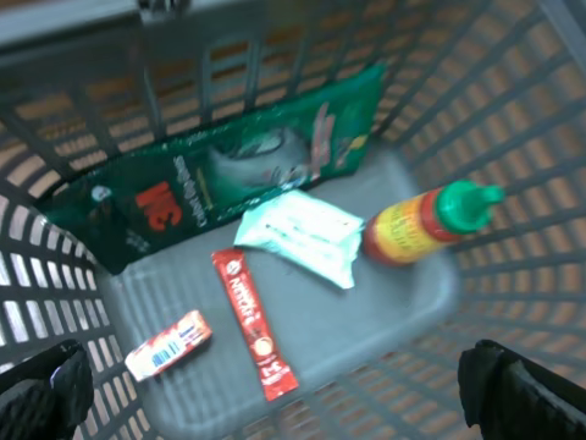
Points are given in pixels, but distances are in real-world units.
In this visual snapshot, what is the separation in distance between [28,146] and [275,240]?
228 mm

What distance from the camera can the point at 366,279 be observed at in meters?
0.431

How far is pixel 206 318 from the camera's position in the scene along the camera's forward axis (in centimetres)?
39.2

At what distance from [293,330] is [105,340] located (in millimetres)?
176

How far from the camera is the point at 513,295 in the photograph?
0.367m

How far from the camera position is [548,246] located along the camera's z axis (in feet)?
1.096

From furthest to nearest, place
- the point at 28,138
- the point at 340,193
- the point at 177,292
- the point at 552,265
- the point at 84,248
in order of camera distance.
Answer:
the point at 340,193 > the point at 177,292 > the point at 84,248 > the point at 552,265 > the point at 28,138

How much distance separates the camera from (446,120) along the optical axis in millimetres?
384

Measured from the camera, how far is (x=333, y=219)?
407 mm

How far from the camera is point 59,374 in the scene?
81 mm

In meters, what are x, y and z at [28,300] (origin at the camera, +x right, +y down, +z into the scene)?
(-0.170, 0.051, 0.248)

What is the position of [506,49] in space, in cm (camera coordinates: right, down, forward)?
(16.1, -12.9, 30.3)

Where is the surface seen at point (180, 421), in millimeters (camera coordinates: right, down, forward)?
(-106, 188, 366)

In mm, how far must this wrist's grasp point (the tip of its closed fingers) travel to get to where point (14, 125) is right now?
202

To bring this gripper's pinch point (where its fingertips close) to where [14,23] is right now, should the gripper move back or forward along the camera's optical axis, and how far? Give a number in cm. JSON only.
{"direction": "forward", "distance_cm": 7.2}

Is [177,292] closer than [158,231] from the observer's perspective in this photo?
No

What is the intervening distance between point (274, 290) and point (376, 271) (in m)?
0.114

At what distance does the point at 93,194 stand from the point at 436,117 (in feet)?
1.043

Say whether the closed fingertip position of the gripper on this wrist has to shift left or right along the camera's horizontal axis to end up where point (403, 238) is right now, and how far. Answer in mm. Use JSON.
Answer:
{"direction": "right", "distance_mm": 101}

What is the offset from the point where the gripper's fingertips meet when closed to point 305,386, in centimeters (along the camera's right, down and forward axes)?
(1.6, 13.0, 29.4)

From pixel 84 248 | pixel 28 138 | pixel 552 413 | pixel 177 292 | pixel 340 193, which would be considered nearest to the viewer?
pixel 552 413

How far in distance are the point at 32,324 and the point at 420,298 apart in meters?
0.359

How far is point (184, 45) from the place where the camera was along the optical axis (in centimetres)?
21.5

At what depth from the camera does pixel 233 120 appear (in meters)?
0.303

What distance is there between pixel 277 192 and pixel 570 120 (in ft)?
0.823

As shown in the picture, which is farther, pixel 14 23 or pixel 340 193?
pixel 340 193

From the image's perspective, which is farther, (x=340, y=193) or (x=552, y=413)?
(x=340, y=193)
